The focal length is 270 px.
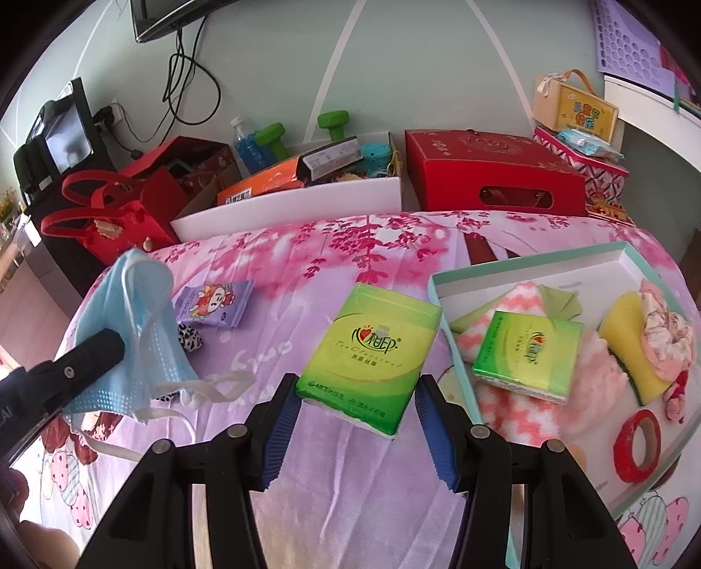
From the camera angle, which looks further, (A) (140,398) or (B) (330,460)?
(B) (330,460)

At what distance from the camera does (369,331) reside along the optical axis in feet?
0.389

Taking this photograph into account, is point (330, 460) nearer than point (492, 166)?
Yes

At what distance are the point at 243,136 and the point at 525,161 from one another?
601 millimetres

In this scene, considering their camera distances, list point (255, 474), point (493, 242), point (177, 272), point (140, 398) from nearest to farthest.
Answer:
point (255, 474), point (140, 398), point (493, 242), point (177, 272)

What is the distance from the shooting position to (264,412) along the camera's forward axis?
8.9 cm

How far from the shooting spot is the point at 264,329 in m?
0.243

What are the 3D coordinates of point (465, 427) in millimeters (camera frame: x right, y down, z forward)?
(38, 40, 80)

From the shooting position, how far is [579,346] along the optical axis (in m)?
0.111

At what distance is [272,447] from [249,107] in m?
0.713

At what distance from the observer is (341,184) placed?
34.5 centimetres

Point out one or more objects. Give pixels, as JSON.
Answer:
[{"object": "blue face mask", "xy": [131, 332]}]

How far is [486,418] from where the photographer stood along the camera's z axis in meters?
0.146

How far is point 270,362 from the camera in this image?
21.9 centimetres

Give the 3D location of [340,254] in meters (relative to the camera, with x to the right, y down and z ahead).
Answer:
(-0.016, -0.061, 0.296)

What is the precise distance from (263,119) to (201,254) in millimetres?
417

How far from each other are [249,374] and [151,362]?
11.0cm

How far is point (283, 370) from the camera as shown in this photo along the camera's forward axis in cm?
21.1
